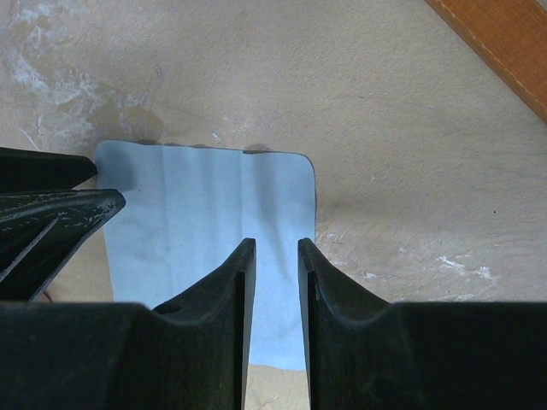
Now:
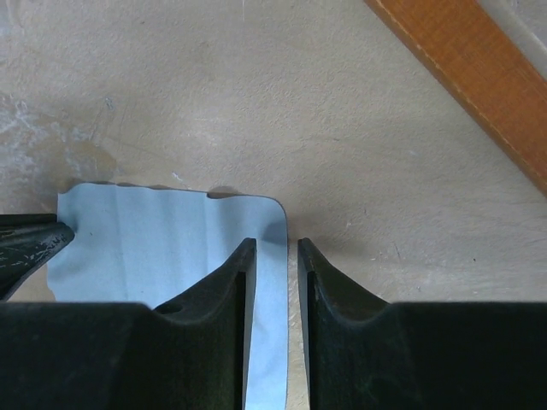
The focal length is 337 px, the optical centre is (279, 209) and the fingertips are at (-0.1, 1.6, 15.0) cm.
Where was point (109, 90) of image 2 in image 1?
[159, 59]
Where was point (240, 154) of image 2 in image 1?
[273, 113]
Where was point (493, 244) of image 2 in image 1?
[513, 196]
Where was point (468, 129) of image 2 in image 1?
[487, 82]
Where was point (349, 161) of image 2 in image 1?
[373, 118]
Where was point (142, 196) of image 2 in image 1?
[184, 155]
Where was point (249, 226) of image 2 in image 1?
[280, 181]
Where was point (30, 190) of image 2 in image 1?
[89, 153]
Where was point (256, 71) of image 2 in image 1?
[289, 36]
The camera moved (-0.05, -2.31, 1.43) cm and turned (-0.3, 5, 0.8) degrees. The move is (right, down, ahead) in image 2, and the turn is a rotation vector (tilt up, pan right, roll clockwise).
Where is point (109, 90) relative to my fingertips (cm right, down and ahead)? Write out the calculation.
Same point in image 1: (159, 59)
Lens distortion: small
Corrected for the turn = (159, 59) rotated by (0.3, -5, -0.8) degrees = (122, 53)
Disparity in y = 53 - 90 = -37 px
Pixels from centre = 53 - 209 = -156 px
Depth = (focal length * move down - pixels from centre * move ahead) / disparity = (337 * (-2.31) - (-156) * 1.43) / (-37) = (-778.47 - (-223.08)) / (-37) = -555.39 / (-37) = 15.0 cm
Right of the camera = (x - centre x) * depth / focal length = (109 - 279) * 15.0 / 337 = -7.6 cm
Down from the camera = (y - centre y) * depth / focal length = (90 - 209) * 15.0 / 337 = -5.3 cm
From the fingertips = (right, down, depth) - fingertips = (-7.6, -5.3, 15.0) - (-0.1, 1.6, 15.0) = (-7.5, -6.9, 0.0) cm
Between the fingers? no
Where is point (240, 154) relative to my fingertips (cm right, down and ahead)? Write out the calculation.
Same point in image 1: (273, 113)
Lens distortion: small
Corrected for the turn = (273, 113) rotated by (0.3, -5, -0.8) degrees = (242, 111)
Disparity in y = 111 - 154 = -43 px
Pixels from centre = 111 - 209 = -98 px
Depth = (focal length * move down - pixels from centre * move ahead) / disparity = (337 * (-2.31) - (-98) * 1.43) / (-43) = (-778.47 - (-140.14)) / (-43) = -638.33 / (-43) = 14.8 cm
Right of the camera = (x - centre x) * depth / focal length = (240 - 279) * 14.8 / 337 = -1.7 cm
Down from the camera = (y - centre y) * depth / focal length = (154 - 209) * 14.8 / 337 = -2.4 cm
From the fingertips = (right, down, depth) - fingertips = (-1.7, -2.4, 14.8) - (-0.1, 1.6, 15.0) = (-1.6, -4.0, -0.2) cm
Between the fingers? no
